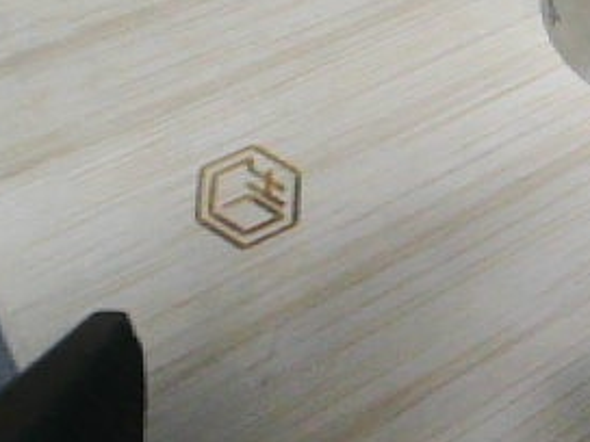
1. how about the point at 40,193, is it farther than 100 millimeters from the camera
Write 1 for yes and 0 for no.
1
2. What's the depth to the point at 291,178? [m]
0.176 meters
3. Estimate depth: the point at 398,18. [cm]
19.0 centimeters
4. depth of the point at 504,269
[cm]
17.3 centimeters
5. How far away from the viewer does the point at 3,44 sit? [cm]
18.2 centimeters
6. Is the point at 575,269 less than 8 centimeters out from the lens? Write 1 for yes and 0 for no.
0
